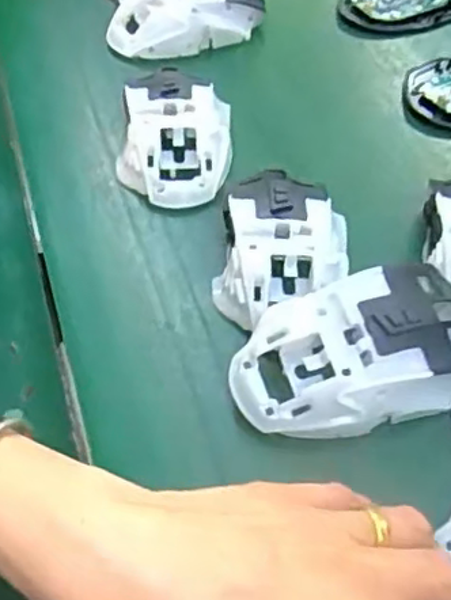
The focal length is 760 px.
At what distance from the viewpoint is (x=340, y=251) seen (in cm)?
37.6

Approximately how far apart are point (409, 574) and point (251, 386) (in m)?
0.116

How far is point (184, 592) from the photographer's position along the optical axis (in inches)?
8.30

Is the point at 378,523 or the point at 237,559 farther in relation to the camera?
the point at 378,523

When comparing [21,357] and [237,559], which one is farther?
[21,357]

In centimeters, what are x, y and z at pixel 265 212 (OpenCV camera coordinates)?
(2.0, -4.4, 37.9)

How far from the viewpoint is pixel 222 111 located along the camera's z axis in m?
0.455

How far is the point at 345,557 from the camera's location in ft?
0.757

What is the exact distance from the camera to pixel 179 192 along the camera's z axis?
0.427m

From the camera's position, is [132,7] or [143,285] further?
[132,7]

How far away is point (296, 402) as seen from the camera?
327 millimetres

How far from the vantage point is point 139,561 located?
21.4 centimetres

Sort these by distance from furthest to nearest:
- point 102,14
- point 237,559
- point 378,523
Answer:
point 102,14, point 378,523, point 237,559

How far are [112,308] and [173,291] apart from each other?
1.33 inches

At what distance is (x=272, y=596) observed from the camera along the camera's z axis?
0.215 meters

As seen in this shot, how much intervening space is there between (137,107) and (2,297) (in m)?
0.139

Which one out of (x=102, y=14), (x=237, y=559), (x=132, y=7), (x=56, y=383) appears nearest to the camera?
(x=237, y=559)

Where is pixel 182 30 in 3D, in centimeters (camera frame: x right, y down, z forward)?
(-3.0, -18.5, 52.0)

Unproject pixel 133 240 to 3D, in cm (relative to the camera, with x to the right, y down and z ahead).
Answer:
(-5.2, -3.3, 42.1)

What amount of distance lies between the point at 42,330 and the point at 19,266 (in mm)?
45

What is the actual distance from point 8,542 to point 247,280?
0.599ft

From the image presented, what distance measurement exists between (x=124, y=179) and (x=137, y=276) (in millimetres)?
71

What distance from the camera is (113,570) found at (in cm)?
21.2
